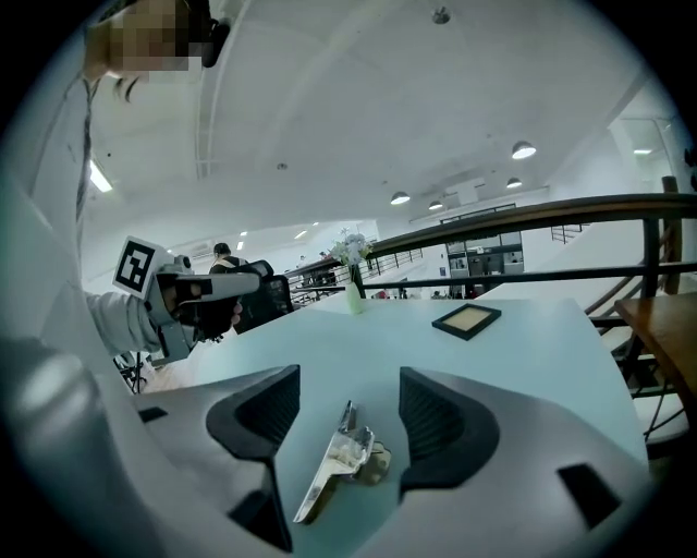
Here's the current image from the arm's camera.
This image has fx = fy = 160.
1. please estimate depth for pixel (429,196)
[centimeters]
Approximately 486.4 centimeters.
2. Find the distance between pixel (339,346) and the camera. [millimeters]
Estimated at 425 millimeters.
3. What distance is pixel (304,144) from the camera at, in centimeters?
It's 202.2 centimeters away.
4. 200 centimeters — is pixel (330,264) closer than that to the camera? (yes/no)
Yes
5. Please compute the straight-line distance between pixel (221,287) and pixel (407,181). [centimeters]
492.7 centimeters
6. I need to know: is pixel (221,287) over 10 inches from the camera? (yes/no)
No
